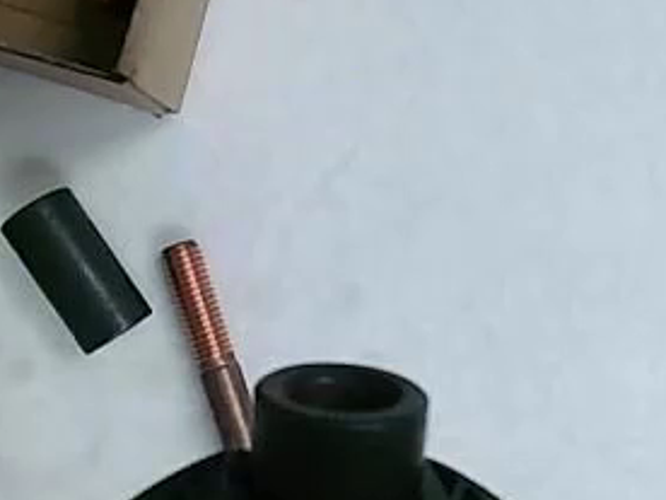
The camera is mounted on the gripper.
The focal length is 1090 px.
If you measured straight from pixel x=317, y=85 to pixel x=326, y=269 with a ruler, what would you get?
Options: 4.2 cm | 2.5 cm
4.2 cm
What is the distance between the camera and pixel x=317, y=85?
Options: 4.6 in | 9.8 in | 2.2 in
9.8 in
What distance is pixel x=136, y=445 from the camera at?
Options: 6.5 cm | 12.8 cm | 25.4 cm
25.4 cm
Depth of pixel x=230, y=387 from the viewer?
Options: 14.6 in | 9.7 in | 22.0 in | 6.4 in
9.7 in
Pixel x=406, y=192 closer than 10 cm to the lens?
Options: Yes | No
No
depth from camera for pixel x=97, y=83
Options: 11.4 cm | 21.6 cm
21.6 cm
